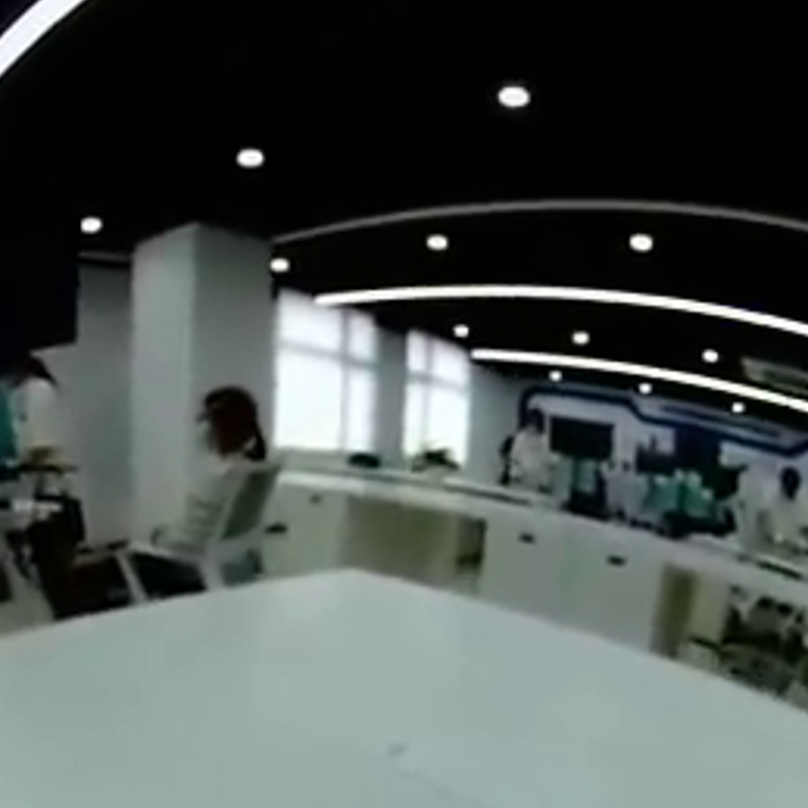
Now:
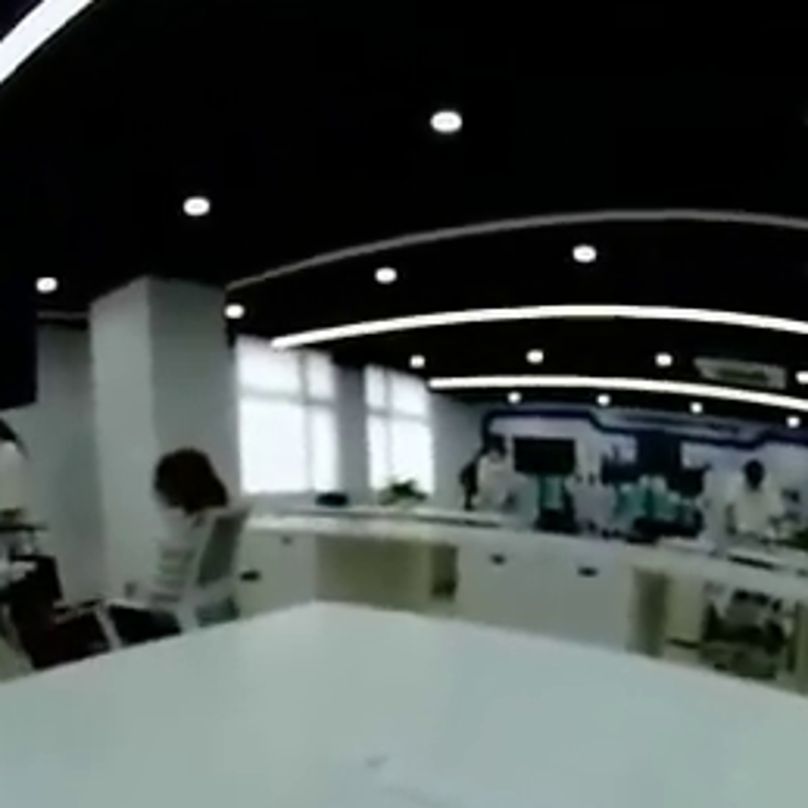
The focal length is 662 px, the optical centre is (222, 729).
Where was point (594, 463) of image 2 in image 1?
[630, 451]
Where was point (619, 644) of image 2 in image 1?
[642, 641]
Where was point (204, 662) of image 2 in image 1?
[227, 626]
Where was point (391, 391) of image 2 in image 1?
[432, 358]
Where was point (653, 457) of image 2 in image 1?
[690, 451]
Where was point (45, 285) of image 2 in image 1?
[89, 225]
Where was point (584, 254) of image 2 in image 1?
[640, 243]
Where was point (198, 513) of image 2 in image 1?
[229, 465]
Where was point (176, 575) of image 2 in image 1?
[203, 526]
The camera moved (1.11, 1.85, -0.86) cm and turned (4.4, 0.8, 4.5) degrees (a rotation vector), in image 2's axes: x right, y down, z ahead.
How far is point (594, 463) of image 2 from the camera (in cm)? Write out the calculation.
Same point in image 1: (630, 451)
Lens distortion: too large to triangulate
Estimated depth: about 454.1 cm
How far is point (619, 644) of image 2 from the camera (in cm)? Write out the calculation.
Same point in image 1: (642, 641)
Lens distortion: too large to triangulate
Estimated depth: about 221.5 cm
